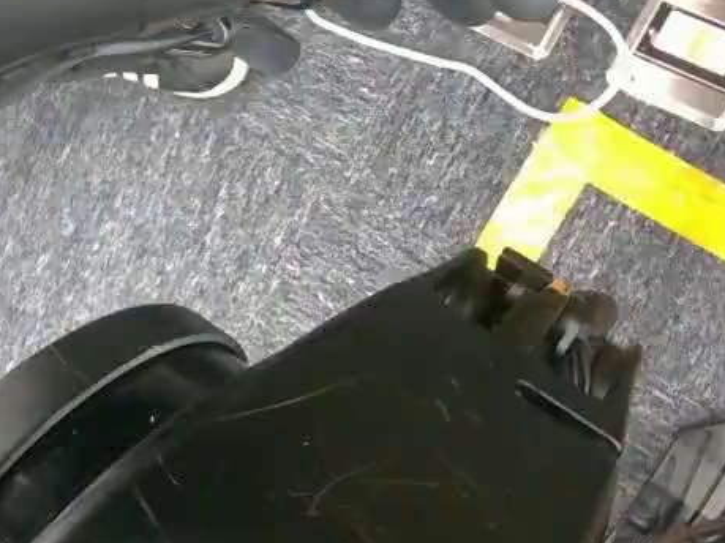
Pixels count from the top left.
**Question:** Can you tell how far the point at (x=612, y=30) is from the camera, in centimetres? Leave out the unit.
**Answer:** 68.1

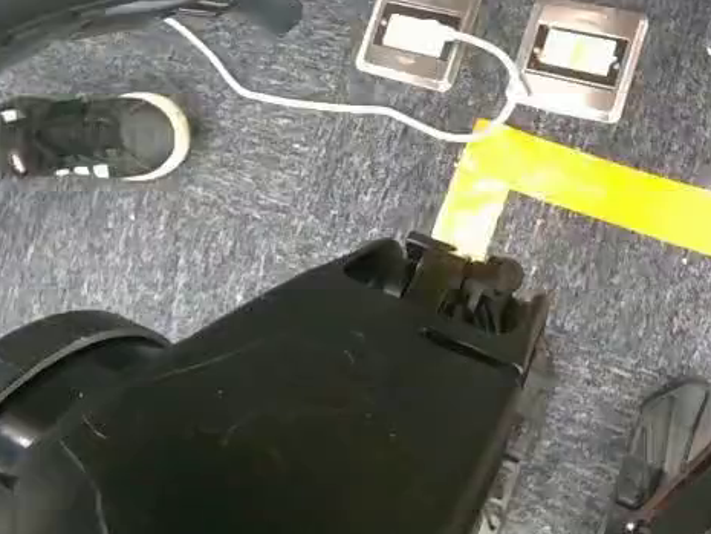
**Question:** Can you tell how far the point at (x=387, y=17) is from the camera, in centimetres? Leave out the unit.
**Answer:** 80.5

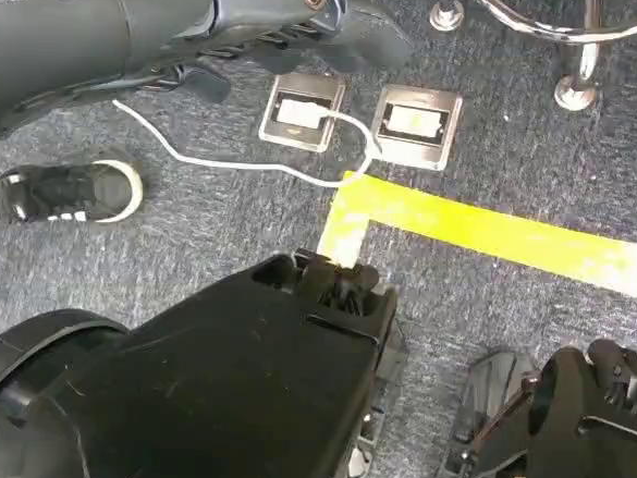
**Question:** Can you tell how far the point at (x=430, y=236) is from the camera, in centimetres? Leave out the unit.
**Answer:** 72.9

